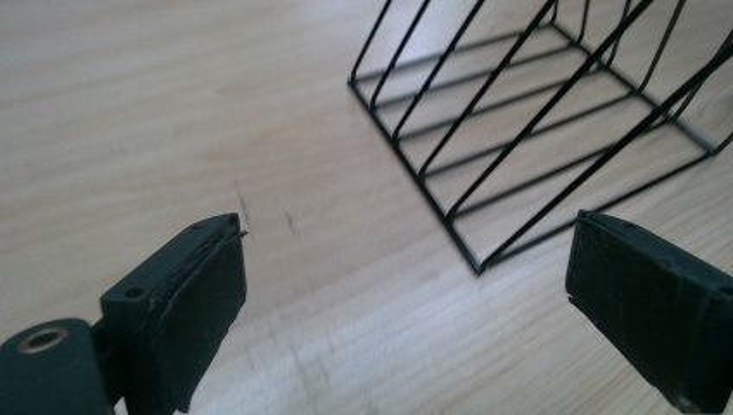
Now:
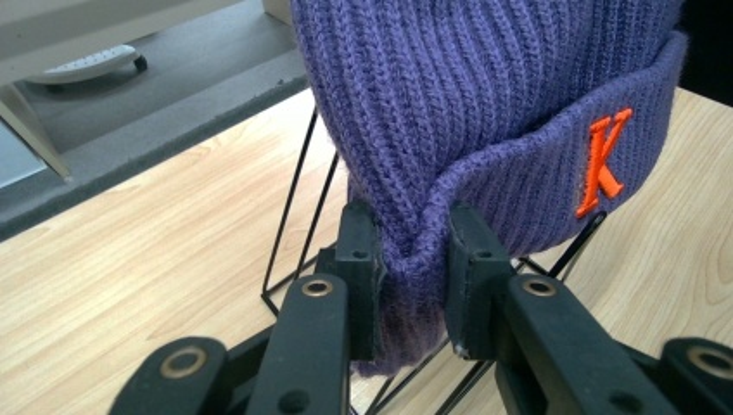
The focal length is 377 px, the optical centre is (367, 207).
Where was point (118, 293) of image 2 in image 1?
[193, 48]
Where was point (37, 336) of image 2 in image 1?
[106, 65]
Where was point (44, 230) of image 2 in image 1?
out of view
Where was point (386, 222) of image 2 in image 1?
moved
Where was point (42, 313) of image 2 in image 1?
[114, 48]
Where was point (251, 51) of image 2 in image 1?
out of view
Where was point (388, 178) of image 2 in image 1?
moved
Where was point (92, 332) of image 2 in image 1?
[161, 74]
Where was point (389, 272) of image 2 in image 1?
moved
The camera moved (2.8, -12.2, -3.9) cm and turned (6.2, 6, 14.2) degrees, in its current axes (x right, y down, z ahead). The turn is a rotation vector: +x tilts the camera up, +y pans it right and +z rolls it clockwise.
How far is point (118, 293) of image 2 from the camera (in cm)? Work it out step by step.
Same point in image 1: (193, 48)
Lens distortion: small
Corrected for the turn = (193, 48) rotated by (-6.2, -6, -14.2) degrees = (119, 139)
Disparity in y = 139 − 293 = -154 px
Pixels from centre = 139 − 207 = -68 px
Depth = (focal length × move down − pixels from centre × move ahead) ÷ disparity = (377 × (-12.2) − (-68) × (-3.9)) ÷ (-154) = (-4599.4 − 265.2) ÷ (-154) = -4864.6 ÷ (-154) = 31.6 cm
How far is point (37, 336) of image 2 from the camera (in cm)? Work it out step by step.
Same point in image 1: (106, 65)
Lens distortion: small
Corrected for the turn = (106, 65) rotated by (-6.2, -6, -14.2) degrees = (27, 176)
Disparity in y = 176 − 336 = -160 px
Pixels from centre = 176 − 207 = -31 px
Depth = (focal length × move down − pixels from centre × move ahead) ÷ disparity = (377 × (-12.2) − (-31) × (-3.9)) ÷ (-160) = (-4599.4 − 120.9) ÷ (-160) = -4720.3 ÷ (-160) = 29.5 cm
